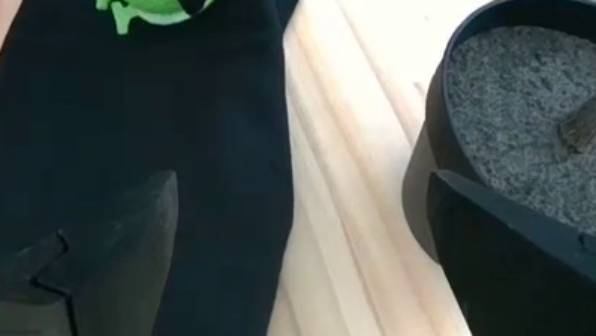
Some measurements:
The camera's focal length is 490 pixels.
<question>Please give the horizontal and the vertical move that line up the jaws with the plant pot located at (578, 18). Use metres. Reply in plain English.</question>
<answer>The move is 0.127 m right and 0.018 m up.</answer>
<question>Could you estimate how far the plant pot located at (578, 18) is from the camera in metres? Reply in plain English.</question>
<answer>Roughly 0.212 m from the viewpoint.</answer>
